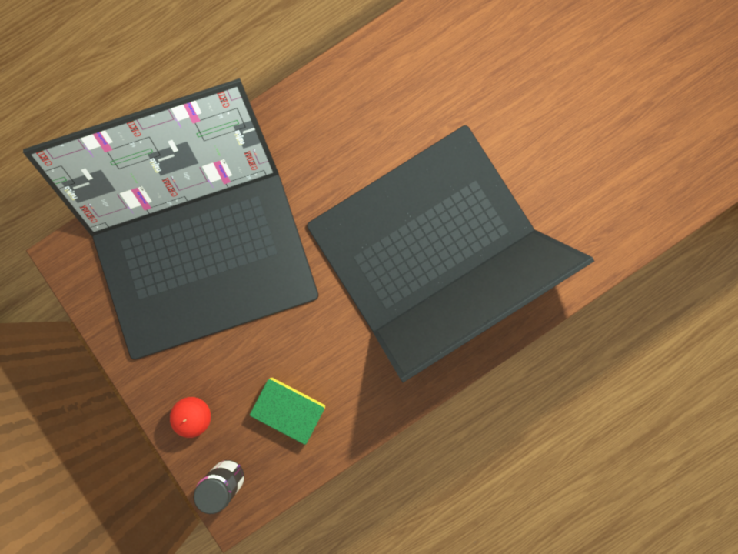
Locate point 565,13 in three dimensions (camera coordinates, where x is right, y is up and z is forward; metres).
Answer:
(0.366, 0.490, 1.317)

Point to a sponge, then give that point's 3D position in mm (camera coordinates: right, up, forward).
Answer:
(287, 410), at (-143, -236, 1251)

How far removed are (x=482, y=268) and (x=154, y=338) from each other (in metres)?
0.602

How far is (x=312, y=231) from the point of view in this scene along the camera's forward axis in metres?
1.286

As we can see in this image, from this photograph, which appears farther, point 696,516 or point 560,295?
point 696,516

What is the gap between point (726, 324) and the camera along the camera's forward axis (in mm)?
2001

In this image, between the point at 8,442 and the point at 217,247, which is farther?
the point at 8,442

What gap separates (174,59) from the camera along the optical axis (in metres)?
2.040

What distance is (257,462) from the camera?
127.7cm

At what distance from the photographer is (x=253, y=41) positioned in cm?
204.2

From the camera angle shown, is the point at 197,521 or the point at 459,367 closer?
the point at 459,367

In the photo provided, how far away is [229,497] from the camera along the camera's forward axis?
3.773 feet

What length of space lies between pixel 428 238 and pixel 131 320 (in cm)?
55.7

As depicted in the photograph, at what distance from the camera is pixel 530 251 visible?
1.215 meters

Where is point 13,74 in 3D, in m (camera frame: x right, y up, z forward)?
(-1.025, 0.584, 2.039)

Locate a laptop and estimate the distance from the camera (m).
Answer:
[439, 252], 1.282 m

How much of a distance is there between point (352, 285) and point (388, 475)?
0.888m

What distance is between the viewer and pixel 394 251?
1283mm

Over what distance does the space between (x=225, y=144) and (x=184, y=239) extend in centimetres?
20.0
